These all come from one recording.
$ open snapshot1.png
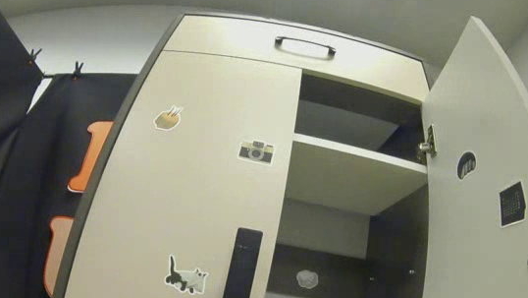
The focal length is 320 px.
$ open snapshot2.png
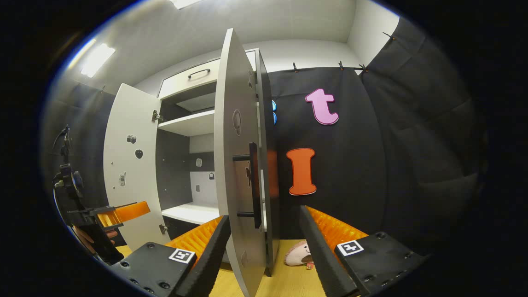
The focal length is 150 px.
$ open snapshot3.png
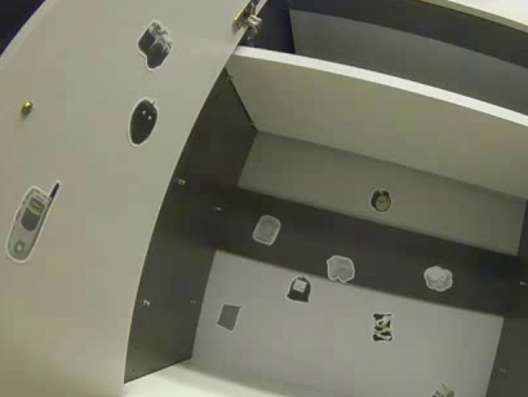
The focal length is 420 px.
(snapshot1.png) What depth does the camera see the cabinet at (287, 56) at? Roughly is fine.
0.6 m

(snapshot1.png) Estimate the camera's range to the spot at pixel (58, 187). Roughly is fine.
0.9 m

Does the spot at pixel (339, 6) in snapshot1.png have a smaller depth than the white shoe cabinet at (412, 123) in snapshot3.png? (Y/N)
N

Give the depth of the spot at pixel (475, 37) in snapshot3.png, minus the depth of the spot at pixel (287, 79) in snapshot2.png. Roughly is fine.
-0.3 m

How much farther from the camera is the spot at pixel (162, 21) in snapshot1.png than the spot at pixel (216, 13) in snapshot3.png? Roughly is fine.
1.6 m

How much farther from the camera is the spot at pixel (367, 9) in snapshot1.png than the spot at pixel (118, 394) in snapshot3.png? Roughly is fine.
1.5 m

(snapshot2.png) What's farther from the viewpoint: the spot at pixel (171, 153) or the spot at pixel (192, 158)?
the spot at pixel (192, 158)

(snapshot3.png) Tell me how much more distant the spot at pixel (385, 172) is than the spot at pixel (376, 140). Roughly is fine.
0.1 m

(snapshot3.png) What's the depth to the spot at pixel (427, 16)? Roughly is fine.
0.5 m

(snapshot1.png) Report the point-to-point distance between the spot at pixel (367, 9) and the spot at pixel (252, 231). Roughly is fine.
2.1 m

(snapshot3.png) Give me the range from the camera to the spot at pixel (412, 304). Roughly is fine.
0.6 m

